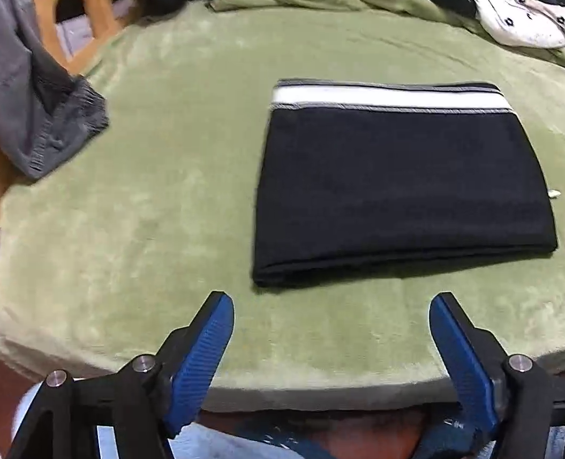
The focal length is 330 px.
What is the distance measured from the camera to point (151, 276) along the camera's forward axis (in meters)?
0.308

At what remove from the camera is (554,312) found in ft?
0.817

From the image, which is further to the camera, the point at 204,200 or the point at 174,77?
the point at 174,77

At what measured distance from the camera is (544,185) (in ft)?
0.975

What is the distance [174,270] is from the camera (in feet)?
1.019

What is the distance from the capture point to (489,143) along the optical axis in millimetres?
327

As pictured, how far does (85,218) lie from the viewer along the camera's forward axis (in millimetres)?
355

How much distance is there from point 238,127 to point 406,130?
0.225 m

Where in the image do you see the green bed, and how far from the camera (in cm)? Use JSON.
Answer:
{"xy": [133, 182], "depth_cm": 38.9}

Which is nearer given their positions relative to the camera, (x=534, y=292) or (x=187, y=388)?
(x=187, y=388)

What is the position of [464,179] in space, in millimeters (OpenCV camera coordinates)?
(190, -52, 307)

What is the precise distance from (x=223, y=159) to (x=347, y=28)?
0.494m

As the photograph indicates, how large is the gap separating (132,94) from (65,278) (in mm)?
376

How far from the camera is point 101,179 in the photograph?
1.301ft

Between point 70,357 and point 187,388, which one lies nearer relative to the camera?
point 187,388

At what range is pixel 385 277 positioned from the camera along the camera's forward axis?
0.293 meters

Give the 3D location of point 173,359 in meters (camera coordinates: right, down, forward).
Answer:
(-0.030, 0.035, 0.082)

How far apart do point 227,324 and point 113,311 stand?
0.755 ft
